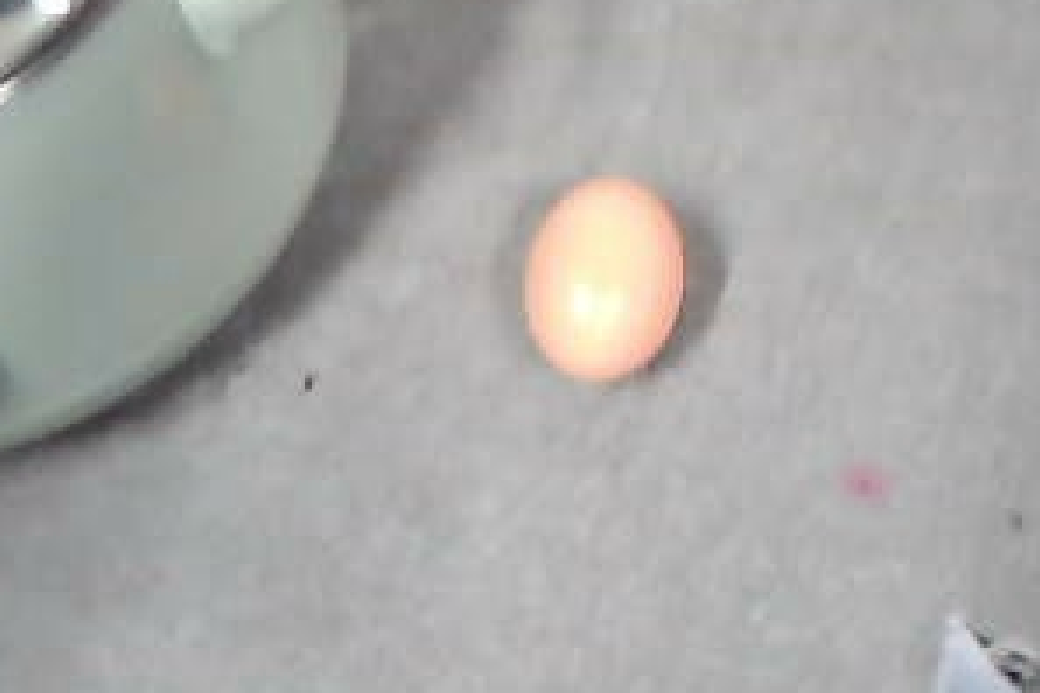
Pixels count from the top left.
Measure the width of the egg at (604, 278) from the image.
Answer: 4.1 cm.
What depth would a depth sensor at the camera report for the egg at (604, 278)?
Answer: 41.1 cm.
